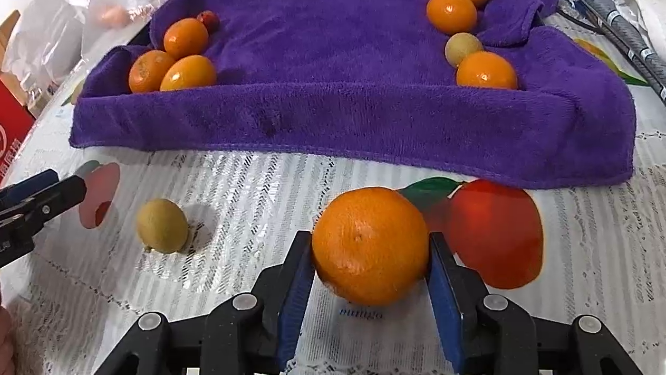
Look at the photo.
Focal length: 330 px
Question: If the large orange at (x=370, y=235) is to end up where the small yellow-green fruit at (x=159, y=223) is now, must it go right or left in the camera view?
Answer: left

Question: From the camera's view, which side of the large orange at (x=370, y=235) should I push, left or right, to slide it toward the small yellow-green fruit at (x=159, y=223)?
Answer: right

